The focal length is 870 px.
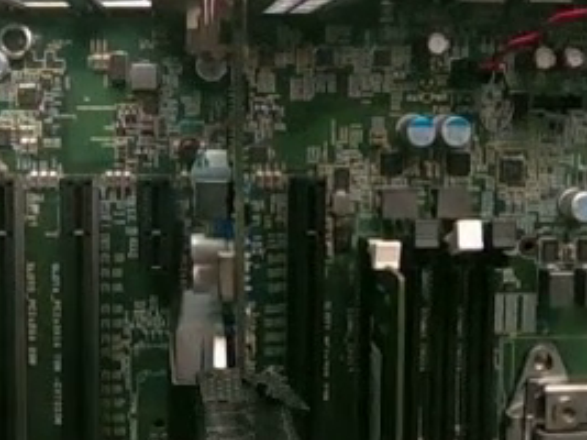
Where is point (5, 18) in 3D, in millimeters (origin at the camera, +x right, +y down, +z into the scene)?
(-77, -54, 222)

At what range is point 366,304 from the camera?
24.2 cm

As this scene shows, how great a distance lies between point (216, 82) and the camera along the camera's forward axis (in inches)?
9.15

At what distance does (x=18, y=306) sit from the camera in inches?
9.13

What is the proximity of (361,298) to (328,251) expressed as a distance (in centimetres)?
1.6

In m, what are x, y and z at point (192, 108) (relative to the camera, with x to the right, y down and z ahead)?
(-0.028, -0.030, 0.232)

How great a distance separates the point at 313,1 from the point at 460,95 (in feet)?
0.221

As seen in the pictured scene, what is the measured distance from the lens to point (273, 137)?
236 millimetres

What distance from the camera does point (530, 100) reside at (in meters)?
0.242

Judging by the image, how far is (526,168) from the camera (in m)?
0.246

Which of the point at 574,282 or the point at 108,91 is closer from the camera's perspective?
the point at 108,91

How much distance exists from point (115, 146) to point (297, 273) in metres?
0.061

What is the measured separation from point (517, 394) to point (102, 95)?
142 millimetres

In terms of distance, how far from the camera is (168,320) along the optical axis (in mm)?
239

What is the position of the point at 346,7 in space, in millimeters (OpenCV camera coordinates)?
(14, -58, 233)

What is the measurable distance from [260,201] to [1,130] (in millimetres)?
73

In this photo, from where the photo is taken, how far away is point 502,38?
0.238 m

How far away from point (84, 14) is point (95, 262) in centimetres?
6.7

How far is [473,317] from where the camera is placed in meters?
0.248
